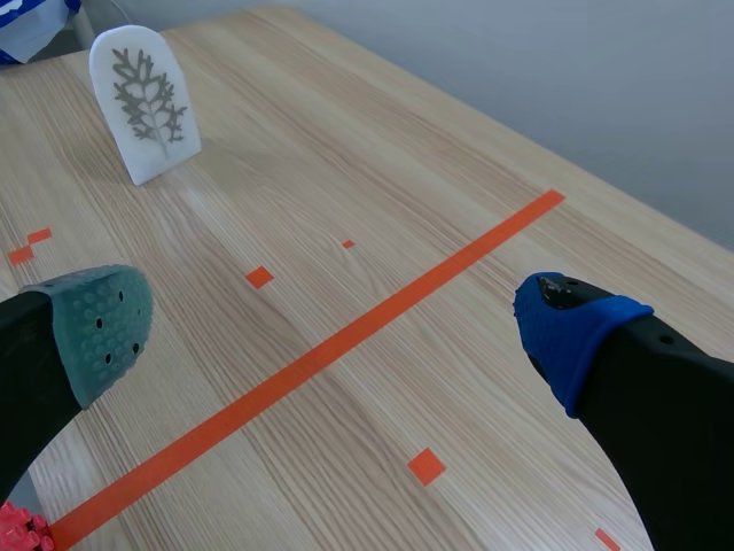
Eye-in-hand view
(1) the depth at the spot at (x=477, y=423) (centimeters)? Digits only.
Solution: 32.8
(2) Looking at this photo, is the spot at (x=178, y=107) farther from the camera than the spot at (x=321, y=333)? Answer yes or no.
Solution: yes
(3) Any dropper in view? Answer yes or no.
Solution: no
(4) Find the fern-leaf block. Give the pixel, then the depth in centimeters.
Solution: (x=145, y=100), 44.6 cm
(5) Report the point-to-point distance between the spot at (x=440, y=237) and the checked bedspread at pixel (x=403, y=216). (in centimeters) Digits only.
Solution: no checked bedspread visible
